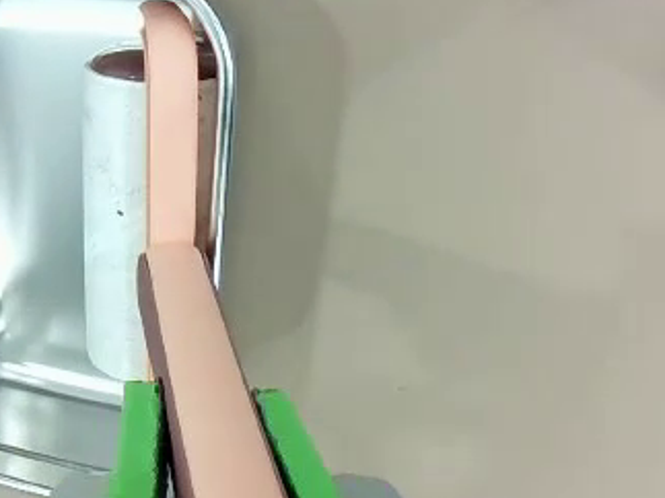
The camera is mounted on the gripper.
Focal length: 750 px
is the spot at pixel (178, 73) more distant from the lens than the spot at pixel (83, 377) Nope
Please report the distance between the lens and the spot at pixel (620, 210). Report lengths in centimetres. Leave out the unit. 25
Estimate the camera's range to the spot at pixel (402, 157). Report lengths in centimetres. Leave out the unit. 24
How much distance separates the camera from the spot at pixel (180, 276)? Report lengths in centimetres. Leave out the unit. 18
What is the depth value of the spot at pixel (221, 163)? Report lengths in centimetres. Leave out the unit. 20
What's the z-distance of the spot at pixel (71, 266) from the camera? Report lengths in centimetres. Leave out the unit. 27
